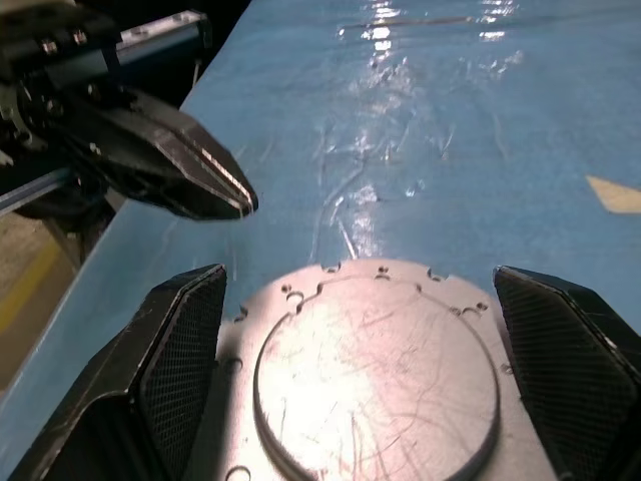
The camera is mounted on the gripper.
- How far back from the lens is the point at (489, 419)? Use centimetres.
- 7.5 centimeters
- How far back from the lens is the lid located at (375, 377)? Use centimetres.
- 8.4 centimeters
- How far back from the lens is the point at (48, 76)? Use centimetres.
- 12.0 centimeters
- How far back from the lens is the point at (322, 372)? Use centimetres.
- 8.5 centimeters
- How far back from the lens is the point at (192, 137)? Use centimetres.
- 11.2 centimeters
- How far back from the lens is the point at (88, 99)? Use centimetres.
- 12.6 centimeters
